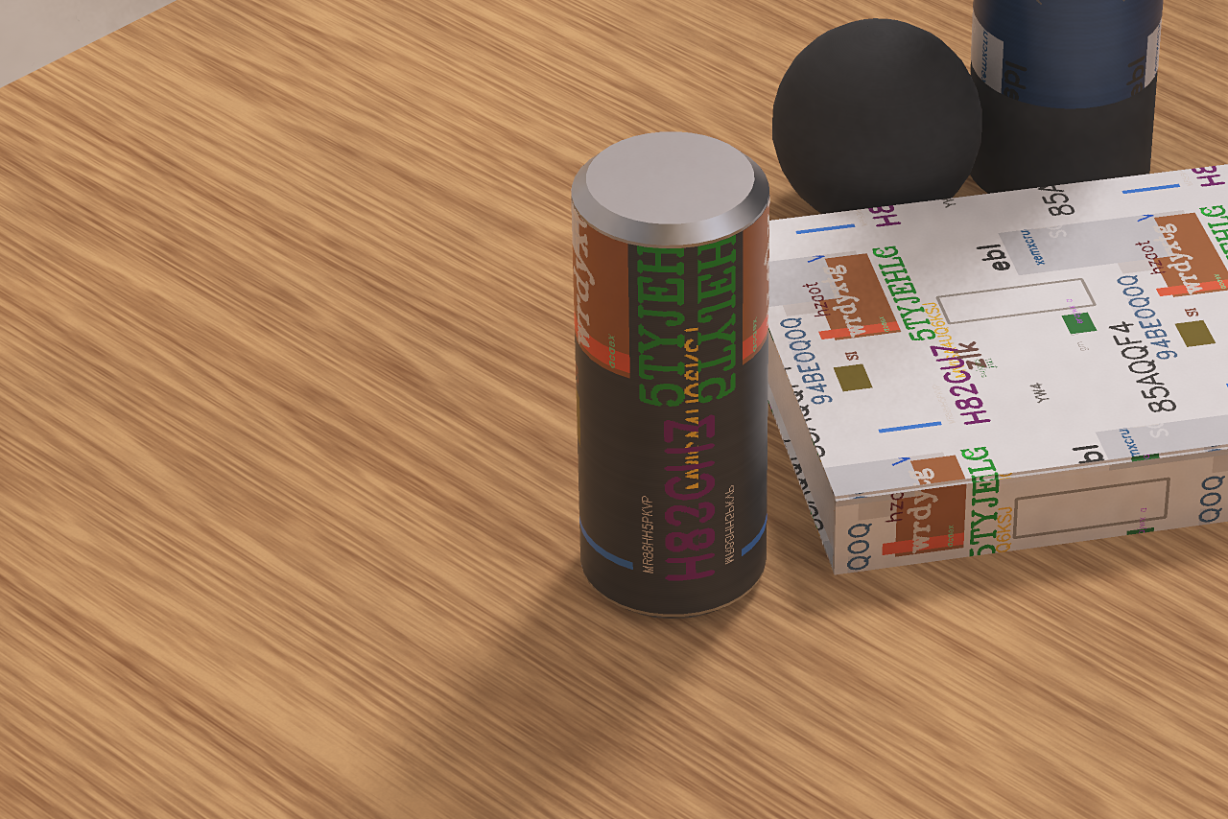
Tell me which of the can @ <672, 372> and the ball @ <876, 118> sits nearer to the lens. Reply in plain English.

Out of the can @ <672, 372> and the ball @ <876, 118>, closest to the camera is the can.

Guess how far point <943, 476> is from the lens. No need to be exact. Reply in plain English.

The distance between the lens and point <943, 476> is 45 inches.

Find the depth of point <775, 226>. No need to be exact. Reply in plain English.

Point <775, 226> sits 49 inches from the camera.

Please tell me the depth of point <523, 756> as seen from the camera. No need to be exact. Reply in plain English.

The distance from the camera to point <523, 756> is 43 inches.

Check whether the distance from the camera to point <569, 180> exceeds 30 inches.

yes

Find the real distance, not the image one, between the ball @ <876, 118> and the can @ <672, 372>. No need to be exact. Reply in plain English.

From the ball @ <876, 118> to the can @ <672, 372> it is 8 inches.

